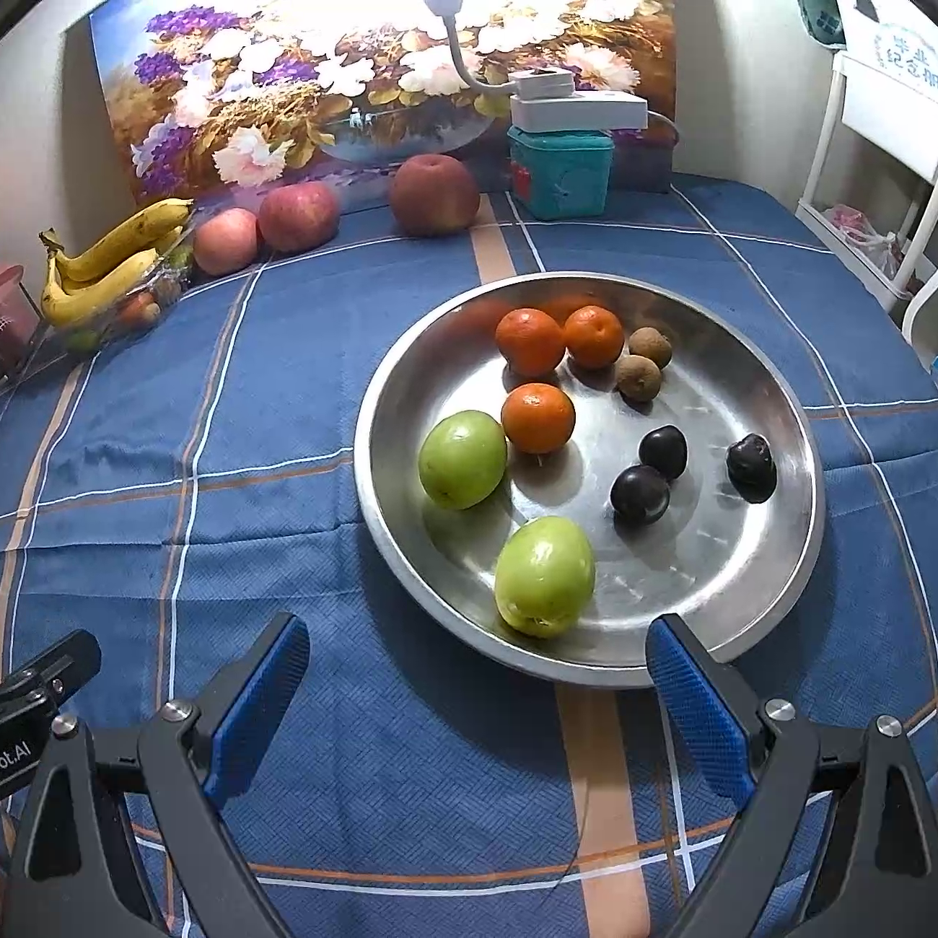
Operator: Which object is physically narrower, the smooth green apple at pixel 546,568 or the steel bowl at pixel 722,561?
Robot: smooth green apple
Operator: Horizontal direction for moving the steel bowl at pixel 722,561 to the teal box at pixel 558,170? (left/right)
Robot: left
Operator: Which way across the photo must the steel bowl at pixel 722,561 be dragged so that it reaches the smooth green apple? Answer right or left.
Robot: left
